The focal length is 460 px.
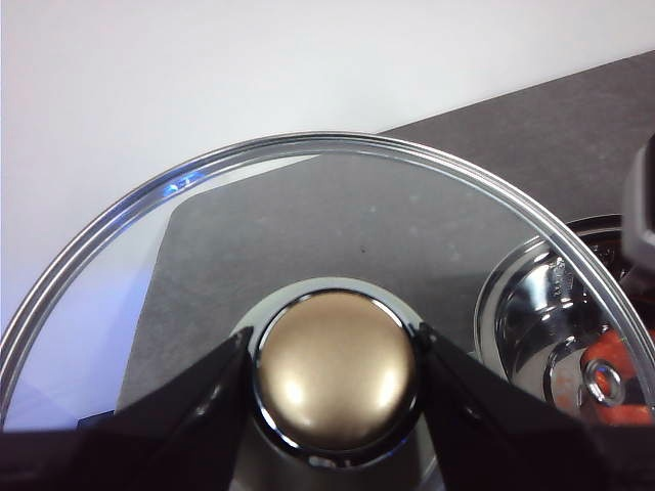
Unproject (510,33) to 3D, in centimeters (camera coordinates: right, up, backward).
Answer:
(27.3, 33.3, -73.0)

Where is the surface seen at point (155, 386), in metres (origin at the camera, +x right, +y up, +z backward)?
(-0.231, -0.180, -0.598)

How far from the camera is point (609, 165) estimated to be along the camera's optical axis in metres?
0.619

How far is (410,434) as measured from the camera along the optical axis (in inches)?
4.37

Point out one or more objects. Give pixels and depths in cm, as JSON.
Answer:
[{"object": "lid", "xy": [308, 226], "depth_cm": 73.5}]

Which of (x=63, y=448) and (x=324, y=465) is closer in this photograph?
(x=63, y=448)

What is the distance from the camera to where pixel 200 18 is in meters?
0.664

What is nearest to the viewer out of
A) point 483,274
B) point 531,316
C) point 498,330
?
point 498,330

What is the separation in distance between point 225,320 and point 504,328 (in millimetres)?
400

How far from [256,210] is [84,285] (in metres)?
0.359

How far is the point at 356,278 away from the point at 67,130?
1.720 ft

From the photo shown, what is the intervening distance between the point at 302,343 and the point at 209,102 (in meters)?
0.712

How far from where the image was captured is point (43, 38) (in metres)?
0.656

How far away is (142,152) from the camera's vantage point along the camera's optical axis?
0.789 metres

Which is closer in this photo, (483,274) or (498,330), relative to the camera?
(498,330)

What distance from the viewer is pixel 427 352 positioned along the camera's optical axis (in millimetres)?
113

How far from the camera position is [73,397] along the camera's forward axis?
1.021m

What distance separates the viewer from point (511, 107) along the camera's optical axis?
0.777 meters
